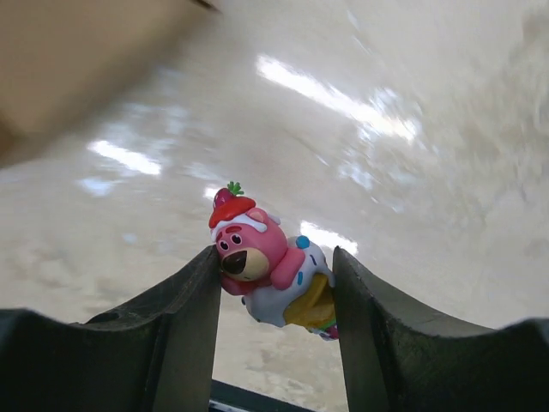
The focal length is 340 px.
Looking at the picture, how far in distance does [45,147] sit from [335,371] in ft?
1.02

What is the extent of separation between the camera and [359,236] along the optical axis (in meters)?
0.28

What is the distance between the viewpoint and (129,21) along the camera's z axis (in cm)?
23.0

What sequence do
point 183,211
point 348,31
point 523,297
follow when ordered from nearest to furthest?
1. point 348,31
2. point 183,211
3. point 523,297

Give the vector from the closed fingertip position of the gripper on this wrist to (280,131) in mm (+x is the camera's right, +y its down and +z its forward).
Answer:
(0, -77, 104)

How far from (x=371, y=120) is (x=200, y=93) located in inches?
5.05

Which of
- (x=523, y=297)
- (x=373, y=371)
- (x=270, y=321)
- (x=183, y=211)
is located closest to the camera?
(x=373, y=371)

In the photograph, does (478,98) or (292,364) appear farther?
(292,364)

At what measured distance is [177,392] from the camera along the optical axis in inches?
2.98

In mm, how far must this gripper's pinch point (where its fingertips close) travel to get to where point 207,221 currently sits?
136

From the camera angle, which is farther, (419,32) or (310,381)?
(310,381)

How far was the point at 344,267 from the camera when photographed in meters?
0.11

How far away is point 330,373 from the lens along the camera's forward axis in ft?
1.04

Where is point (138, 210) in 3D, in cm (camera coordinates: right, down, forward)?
(-11.4, 0.0, 26.8)

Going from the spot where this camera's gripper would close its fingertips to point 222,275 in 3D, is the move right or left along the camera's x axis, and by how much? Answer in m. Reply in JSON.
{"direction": "left", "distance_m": 0.021}

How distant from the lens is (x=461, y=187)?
269 mm

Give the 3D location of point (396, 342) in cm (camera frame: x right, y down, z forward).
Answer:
(2.1, 2.4, 6.1)

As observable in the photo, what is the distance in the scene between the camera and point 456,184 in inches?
10.57

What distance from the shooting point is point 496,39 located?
0.783 feet

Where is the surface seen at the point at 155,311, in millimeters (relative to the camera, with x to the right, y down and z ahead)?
(-29, 23, 76)

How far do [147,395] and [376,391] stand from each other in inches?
1.89

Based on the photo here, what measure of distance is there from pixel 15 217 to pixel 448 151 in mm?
347

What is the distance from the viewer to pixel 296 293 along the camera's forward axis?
128 mm

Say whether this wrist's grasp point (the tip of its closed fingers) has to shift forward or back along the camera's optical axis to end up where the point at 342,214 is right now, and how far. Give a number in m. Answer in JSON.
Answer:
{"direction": "forward", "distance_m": 0.124}

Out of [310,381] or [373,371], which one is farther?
[310,381]

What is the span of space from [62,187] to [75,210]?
0.79 inches

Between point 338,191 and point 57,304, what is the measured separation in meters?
0.26
